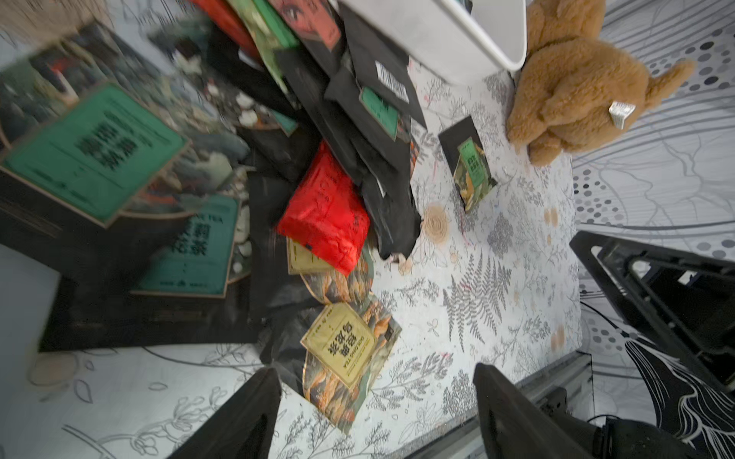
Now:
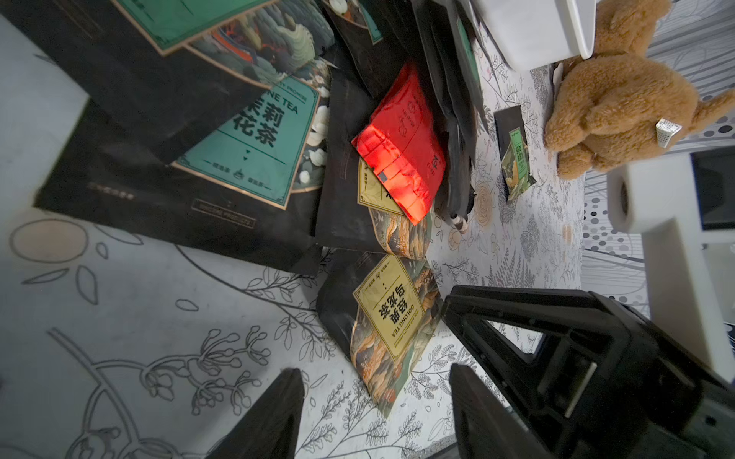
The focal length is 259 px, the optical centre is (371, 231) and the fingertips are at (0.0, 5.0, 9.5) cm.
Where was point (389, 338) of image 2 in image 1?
[341, 369]
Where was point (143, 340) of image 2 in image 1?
[128, 418]
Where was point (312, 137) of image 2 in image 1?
[239, 235]
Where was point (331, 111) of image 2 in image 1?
[251, 211]
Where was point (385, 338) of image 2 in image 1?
[337, 370]
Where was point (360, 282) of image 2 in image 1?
[306, 330]
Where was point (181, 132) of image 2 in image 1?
[130, 272]
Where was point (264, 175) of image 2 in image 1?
[202, 278]
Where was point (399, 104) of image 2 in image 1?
[312, 186]
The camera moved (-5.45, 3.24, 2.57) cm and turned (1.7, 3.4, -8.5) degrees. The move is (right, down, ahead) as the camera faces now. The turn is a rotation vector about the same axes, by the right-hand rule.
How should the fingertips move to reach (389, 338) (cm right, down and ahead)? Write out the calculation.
Match in image 1: (341, 369)
Lens distortion: small
Without the rotation = (341, 369) rotated by (-1.7, -3.4, 8.5) degrees = (303, 373)
Shift in x = 303 - 389 = -86 px
Pixels from centre = 303 - 371 = -68 px
Depth = (focal length · move right - pixels from centre · move ahead) / shift = (259 · (-5.45) - (-68) · 2.57) / (-86) = (-1411.55 - (-174.76)) / (-86) = -1236.79 / (-86) = 14.4 cm
Right of the camera ≈ 1.0 cm
Down from the camera ≈ 5.6 cm
Offset = (right, down, depth) - fingertips = (1.0, 5.6, 14.4) - (0.0, 5.0, 9.5) = (1.0, 0.6, 4.9) cm
Between the fingers? no
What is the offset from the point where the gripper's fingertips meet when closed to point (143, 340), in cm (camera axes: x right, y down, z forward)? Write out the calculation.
Match in image 1: (128, 418)
Lens distortion: small
Without the rotation = (128, 418) rotated by (-1.7, -3.4, 8.5) degrees = (63, 400)
Shift in x = 63 - 143 = -80 px
Pixels from centre = 63 - 371 = -308 px
Depth = (focal length · move right - pixels from centre · move ahead) / shift = (259 · (-5.45) - (-308) · 2.57) / (-80) = (-1411.55 - (-791.56)) / (-80) = -619.99 / (-80) = 7.7 cm
Right of the camera = (x - centre x) · depth / focal length = (143 - 371) · 7.7 / 259 = -6.8 cm
Down from the camera = (y - centre y) · depth / focal length = (340 - 231) · 7.7 / 259 = 3.2 cm
Offset = (right, down, depth) - fingertips = (-6.8, 3.2, 7.7) - (0.0, 5.0, 9.5) = (-6.8, -1.8, -1.8) cm
Between the fingers? no
